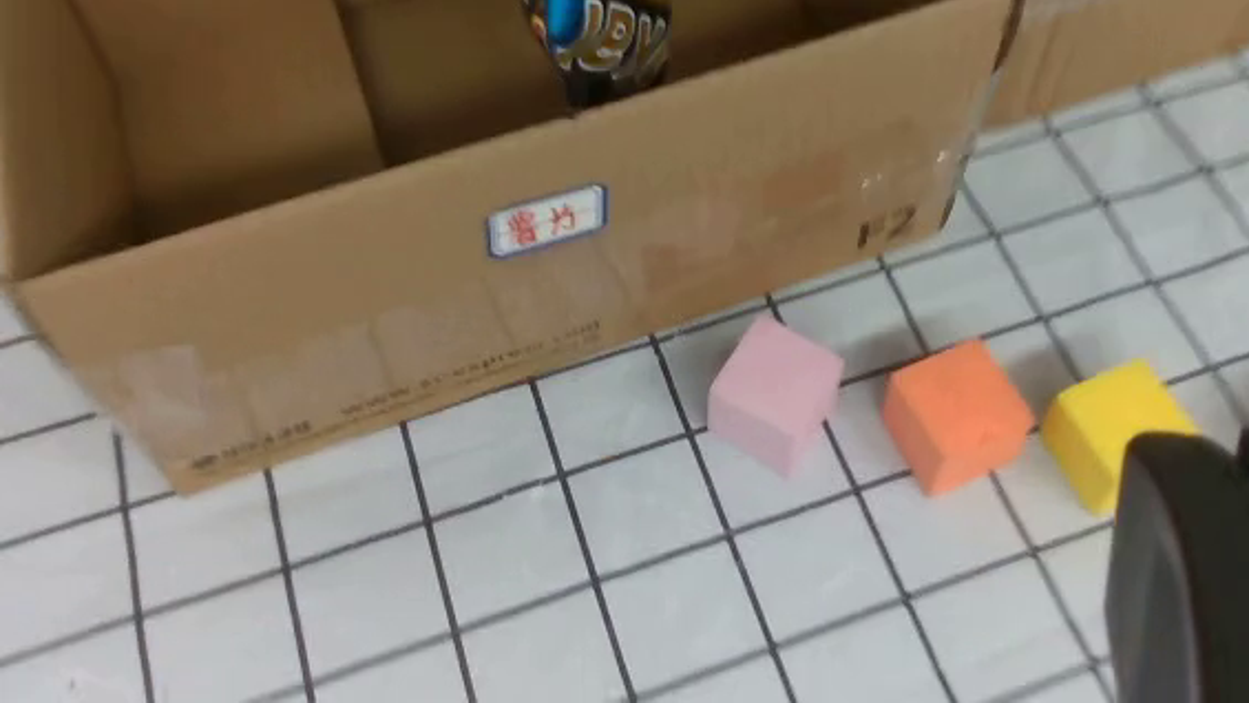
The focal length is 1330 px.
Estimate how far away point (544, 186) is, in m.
0.395
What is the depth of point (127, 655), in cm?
44.5
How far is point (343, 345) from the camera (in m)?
0.423
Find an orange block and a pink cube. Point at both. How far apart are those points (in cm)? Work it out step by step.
Orange block: at (960, 421), depth ≈ 46.3 cm
Pink cube: at (774, 394), depth ≈ 46.5 cm
Offset across the image ≈ 6.5 cm
Depth offset = 46.5 - 46.3 = 0.2 cm
Straight-line distance = √(offset across the image² + depth offset²) = √(6.5² + 0.2²) = 6.5 cm
